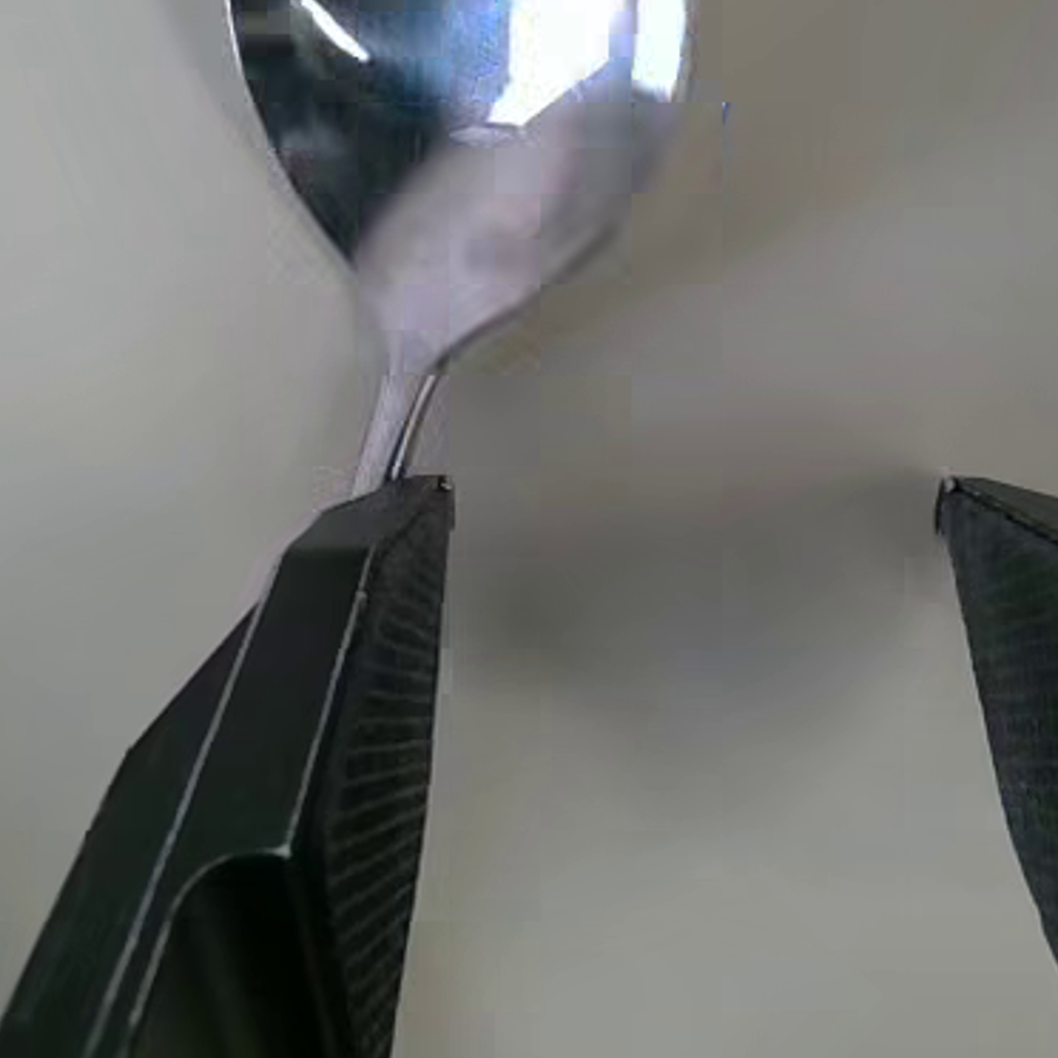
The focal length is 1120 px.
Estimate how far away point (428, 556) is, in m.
0.088
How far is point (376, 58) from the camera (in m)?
0.094
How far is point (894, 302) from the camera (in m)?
0.104
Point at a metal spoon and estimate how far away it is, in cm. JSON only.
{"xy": [442, 9], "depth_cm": 9.2}
